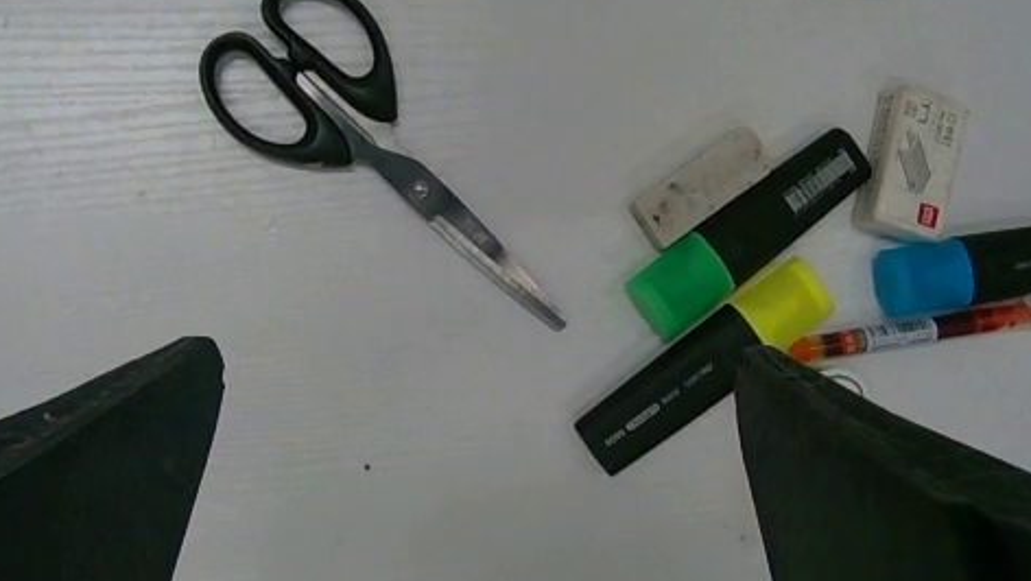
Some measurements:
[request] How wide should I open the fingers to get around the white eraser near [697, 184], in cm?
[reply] around 2 centimetres
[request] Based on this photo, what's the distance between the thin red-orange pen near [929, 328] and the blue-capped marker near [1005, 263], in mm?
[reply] around 38 millimetres
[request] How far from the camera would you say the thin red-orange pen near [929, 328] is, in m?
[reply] around 0.33 metres
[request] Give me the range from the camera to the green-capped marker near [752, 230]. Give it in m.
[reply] around 0.31 metres
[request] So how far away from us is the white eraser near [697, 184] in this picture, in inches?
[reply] around 12 inches
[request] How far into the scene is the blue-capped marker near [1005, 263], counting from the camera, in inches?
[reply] around 13 inches
